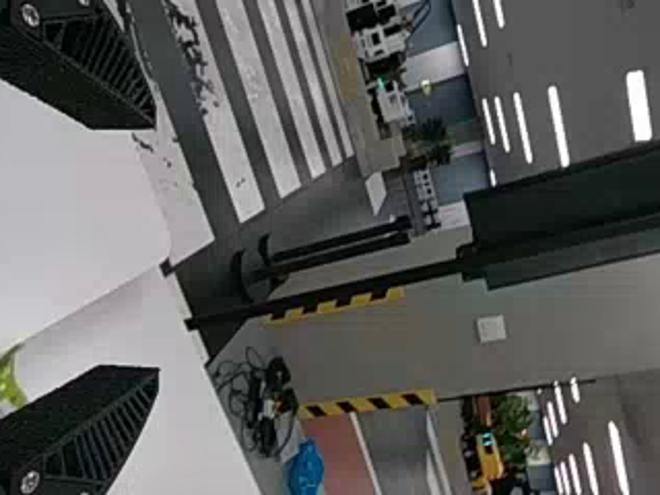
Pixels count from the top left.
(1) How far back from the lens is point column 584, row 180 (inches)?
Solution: The camera is 53.5 inches from point column 584, row 180.
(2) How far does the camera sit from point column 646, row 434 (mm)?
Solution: Its depth is about 5403 millimeters.
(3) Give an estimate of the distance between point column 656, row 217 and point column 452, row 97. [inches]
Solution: Best guess: 520.6 inches.
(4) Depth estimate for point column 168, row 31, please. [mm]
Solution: Estimated at 2224 millimeters.
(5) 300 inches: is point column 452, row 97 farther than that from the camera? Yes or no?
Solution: Yes
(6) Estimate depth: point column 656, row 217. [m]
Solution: Roughly 1.227 meters.
